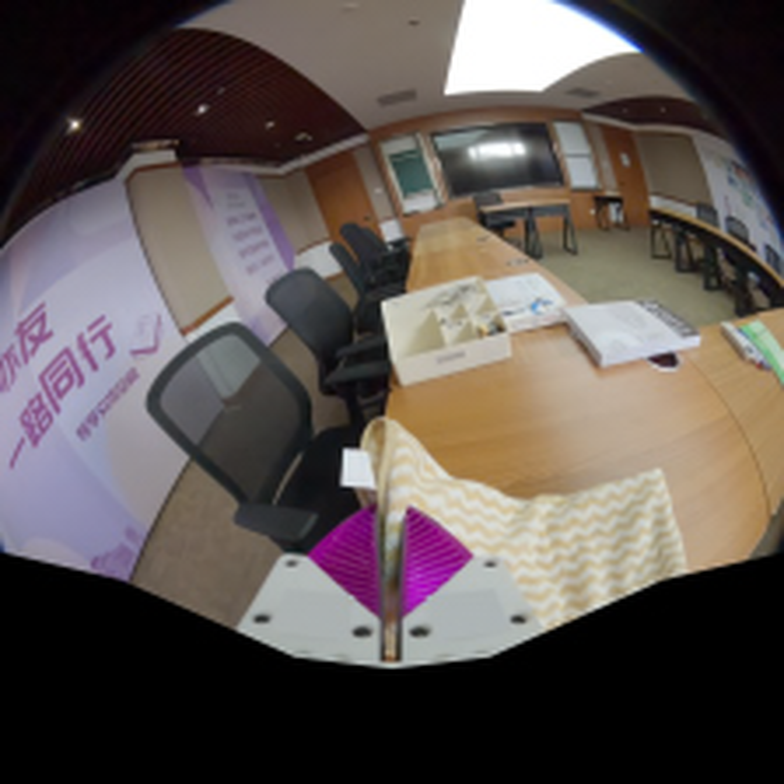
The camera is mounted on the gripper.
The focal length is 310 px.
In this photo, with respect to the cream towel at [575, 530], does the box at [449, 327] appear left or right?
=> Left
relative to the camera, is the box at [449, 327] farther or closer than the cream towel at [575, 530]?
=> Farther
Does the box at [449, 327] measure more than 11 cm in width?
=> Yes
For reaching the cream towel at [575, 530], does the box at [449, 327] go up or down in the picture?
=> Down
